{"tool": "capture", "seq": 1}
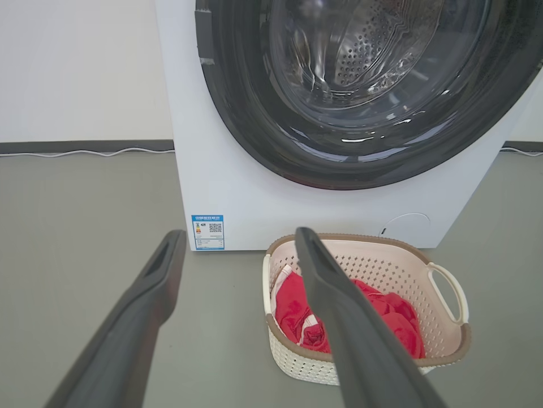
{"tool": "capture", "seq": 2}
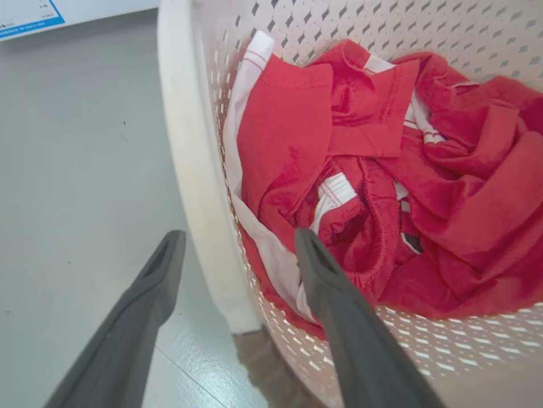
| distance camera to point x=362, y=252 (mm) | 180 |
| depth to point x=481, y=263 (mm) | 177 |
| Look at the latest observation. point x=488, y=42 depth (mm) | 207 |
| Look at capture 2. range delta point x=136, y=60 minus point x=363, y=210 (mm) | 39 |
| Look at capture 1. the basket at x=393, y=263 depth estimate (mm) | 531 |
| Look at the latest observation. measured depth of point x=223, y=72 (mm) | 150 |
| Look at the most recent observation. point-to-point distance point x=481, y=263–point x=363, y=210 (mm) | 77 |
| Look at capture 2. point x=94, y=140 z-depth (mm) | 206 |
